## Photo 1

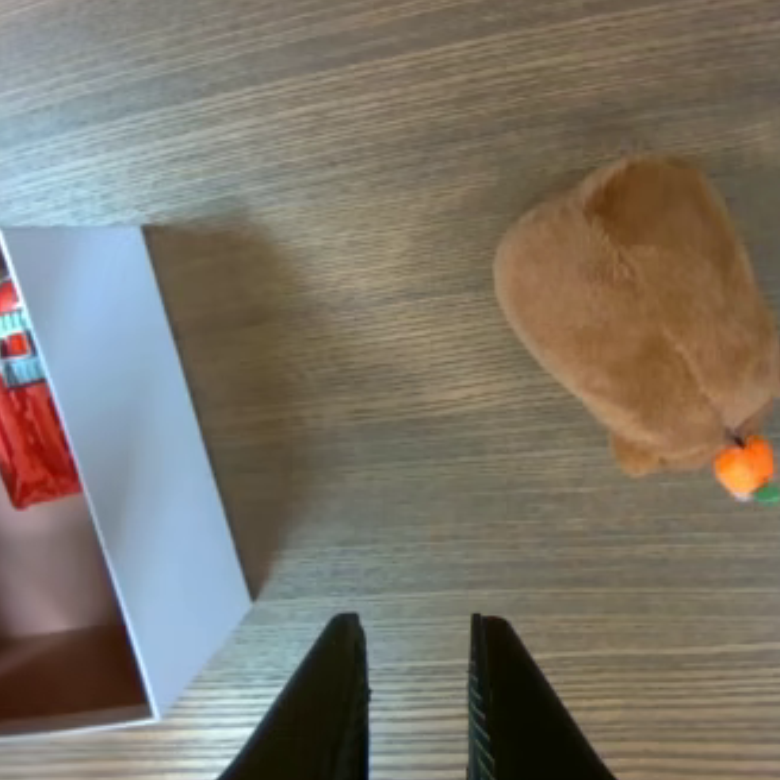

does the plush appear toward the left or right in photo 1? Right
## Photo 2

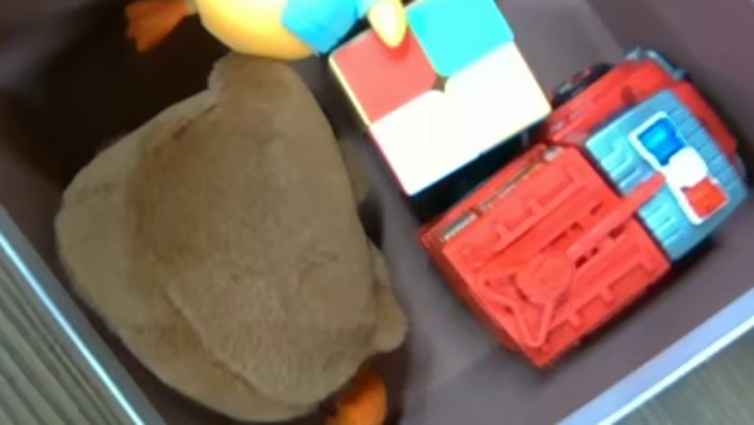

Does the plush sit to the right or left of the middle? Left
